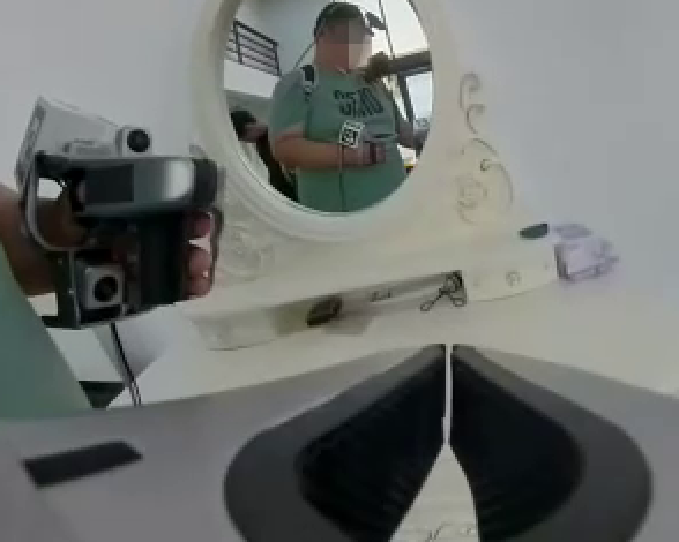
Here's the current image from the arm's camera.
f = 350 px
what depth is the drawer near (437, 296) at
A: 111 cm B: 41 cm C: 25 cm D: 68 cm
D: 68 cm
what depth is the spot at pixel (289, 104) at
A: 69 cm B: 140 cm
A: 69 cm
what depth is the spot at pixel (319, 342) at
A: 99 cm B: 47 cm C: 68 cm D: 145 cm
C: 68 cm
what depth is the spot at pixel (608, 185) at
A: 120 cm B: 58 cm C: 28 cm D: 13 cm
B: 58 cm
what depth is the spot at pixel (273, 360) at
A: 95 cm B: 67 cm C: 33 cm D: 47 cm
B: 67 cm
